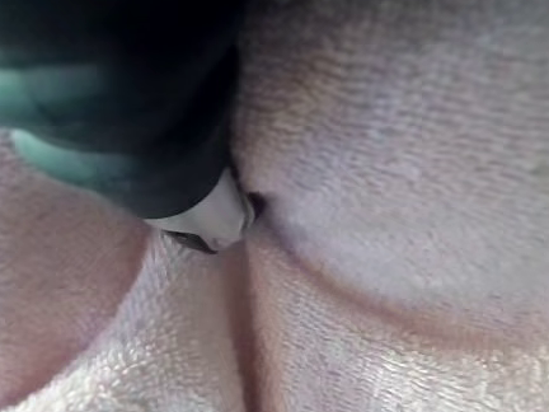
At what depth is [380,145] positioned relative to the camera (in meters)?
0.097

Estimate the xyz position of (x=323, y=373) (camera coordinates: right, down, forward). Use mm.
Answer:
(11, 40, 93)

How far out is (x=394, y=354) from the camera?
0.092 m

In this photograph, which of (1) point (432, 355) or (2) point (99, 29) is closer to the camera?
(2) point (99, 29)

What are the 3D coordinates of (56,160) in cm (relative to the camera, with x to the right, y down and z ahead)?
(-3.9, -0.8, 6.7)

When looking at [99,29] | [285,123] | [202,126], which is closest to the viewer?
[99,29]

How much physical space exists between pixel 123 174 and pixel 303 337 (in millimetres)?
56

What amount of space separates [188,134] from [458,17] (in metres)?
0.061

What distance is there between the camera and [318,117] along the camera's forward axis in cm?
9.3

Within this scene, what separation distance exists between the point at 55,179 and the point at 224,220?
3.7cm

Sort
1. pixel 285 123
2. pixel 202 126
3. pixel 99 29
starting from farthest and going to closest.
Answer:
pixel 285 123, pixel 202 126, pixel 99 29

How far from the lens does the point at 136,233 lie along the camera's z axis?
0.086 metres

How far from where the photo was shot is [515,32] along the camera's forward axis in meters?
0.075

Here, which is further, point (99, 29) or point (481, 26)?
point (481, 26)

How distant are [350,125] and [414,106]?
0.019 metres

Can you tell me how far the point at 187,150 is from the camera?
7.0 centimetres

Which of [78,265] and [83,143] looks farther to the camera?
[78,265]

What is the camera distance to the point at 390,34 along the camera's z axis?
102 mm

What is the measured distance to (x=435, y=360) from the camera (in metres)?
0.092

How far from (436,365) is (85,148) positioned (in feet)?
0.289

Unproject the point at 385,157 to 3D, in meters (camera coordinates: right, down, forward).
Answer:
(0.027, -0.012, 0.096)

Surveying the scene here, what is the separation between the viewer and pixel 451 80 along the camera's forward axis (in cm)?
9.9

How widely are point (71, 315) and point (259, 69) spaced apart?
0.223ft
